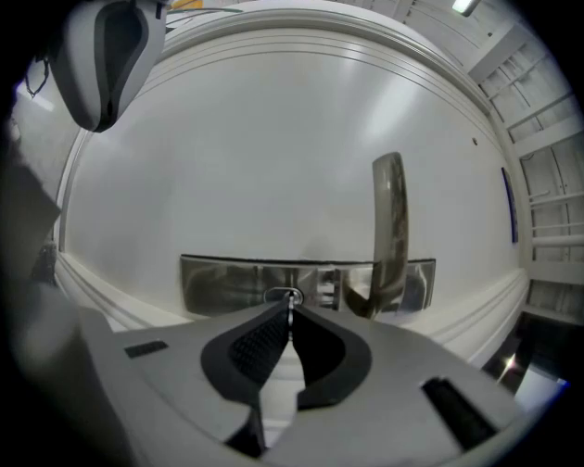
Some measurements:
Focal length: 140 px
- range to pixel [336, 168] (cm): 14.4
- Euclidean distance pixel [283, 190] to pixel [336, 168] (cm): 6.5
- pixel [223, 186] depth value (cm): 14.2
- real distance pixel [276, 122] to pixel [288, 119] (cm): 1.6
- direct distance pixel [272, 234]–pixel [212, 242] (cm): 6.5
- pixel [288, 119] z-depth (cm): 14.6
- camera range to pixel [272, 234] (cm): 14.0
